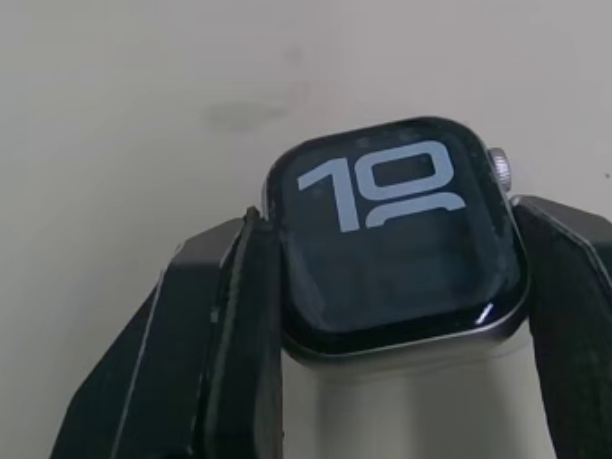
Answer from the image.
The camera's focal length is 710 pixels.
Need to know the nearer one: the spot at (292,58) or the spot at (306,234). the spot at (306,234)
Is the gap between the camera and the spot at (326,267) smaller than 5 cm? (yes/no) no
How far away from the viewer does the spot at (292,260) sit? 9.5 cm
What's the camera's distance to the spot at (252,256)? 8.4 cm
